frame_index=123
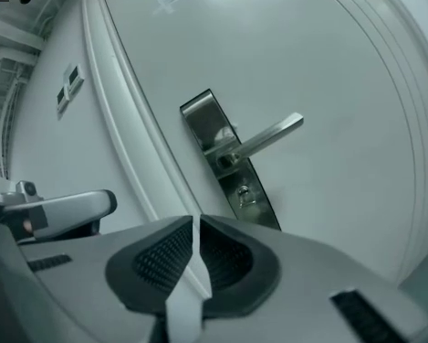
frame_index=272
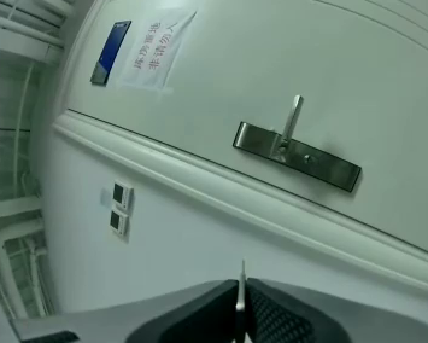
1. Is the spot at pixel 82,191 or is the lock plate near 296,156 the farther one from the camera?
The spot at pixel 82,191.
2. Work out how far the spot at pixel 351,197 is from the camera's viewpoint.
369 mm.
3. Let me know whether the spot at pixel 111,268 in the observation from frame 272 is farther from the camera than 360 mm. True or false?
True.
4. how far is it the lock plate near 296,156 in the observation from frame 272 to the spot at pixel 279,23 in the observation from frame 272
382 mm.
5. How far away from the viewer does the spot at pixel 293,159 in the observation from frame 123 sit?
234 mm.
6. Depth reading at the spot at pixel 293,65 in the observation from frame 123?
195 mm.
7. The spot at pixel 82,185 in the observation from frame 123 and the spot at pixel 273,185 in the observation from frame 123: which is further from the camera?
The spot at pixel 82,185 in the observation from frame 123.
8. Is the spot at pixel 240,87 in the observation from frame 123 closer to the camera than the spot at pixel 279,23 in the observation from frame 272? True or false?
True.
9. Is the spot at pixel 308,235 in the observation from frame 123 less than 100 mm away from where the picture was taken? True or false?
False.
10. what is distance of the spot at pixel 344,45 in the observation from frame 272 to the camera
360 mm.
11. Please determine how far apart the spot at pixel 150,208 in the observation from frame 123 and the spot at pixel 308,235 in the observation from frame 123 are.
335 mm.
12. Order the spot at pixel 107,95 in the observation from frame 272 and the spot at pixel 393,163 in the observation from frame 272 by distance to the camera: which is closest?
The spot at pixel 393,163 in the observation from frame 272.
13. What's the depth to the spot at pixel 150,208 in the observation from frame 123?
273 mm.
